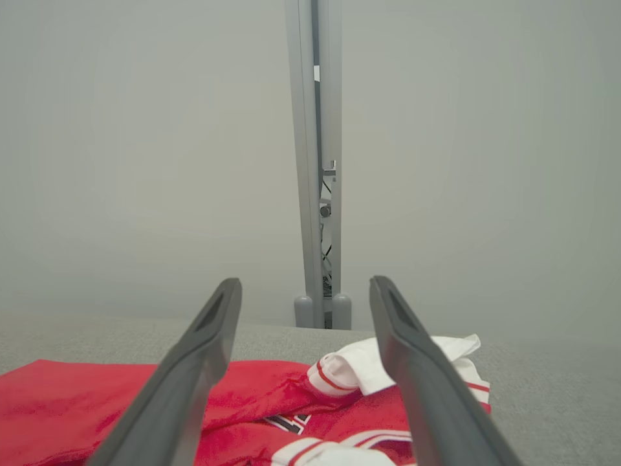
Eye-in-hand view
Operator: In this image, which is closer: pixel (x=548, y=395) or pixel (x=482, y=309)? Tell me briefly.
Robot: Looks like pixel (x=548, y=395).
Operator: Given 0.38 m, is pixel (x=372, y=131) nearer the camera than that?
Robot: No
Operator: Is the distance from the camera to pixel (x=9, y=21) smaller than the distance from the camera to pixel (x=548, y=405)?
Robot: No
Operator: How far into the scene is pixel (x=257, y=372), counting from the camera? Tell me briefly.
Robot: Somewhere near 0.275 m.
